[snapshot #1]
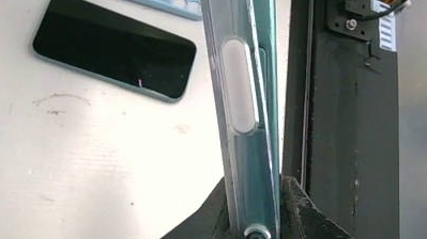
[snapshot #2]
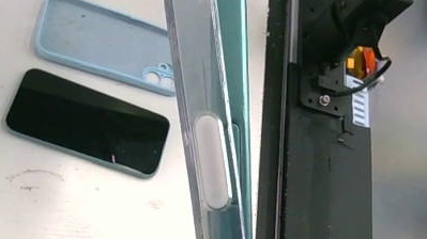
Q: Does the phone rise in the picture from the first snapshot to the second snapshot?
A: no
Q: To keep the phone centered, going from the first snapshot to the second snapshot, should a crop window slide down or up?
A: down
